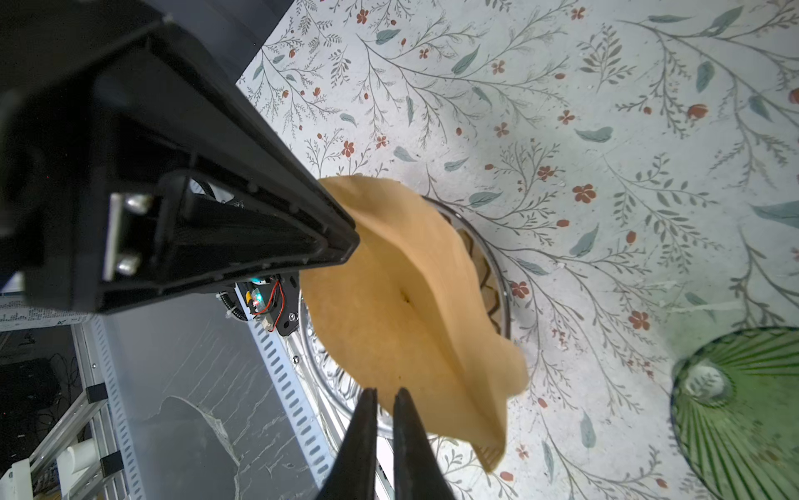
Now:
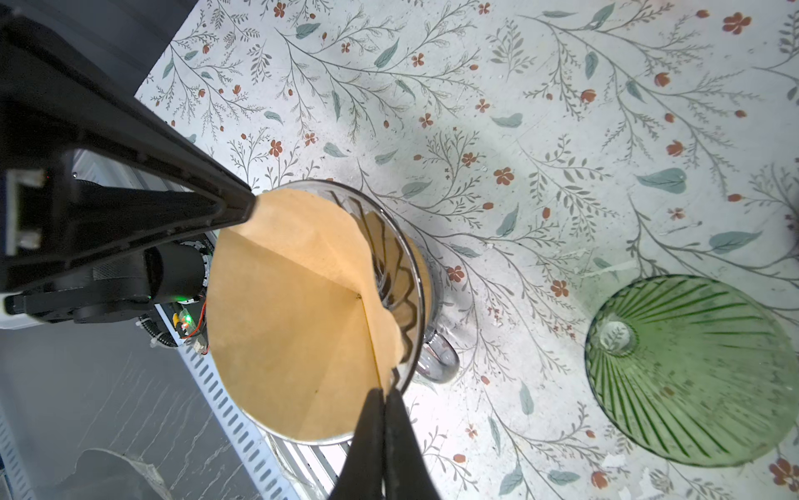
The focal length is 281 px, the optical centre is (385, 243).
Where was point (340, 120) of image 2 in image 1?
[412, 125]
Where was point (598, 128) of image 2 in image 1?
[706, 149]
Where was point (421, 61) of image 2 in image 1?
[501, 69]
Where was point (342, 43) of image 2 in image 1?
[421, 49]
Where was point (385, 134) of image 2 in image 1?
[457, 142]
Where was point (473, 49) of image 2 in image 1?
[561, 57]
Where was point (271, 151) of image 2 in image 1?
[343, 152]
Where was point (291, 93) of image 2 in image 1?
[367, 96]
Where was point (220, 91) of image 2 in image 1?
[301, 93]
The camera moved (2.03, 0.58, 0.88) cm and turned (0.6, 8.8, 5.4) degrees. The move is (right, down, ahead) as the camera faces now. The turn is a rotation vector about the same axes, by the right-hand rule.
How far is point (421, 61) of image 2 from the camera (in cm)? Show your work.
Match in image 1: (501, 69)
Lens distortion: small, but non-square pixels can throw off triangulation
Estimated depth ≈ 29.1 cm
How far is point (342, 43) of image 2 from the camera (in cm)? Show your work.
Match in image 1: (421, 49)
Lens distortion: small, but non-square pixels can throw off triangulation
Estimated depth ≈ 31.8 cm
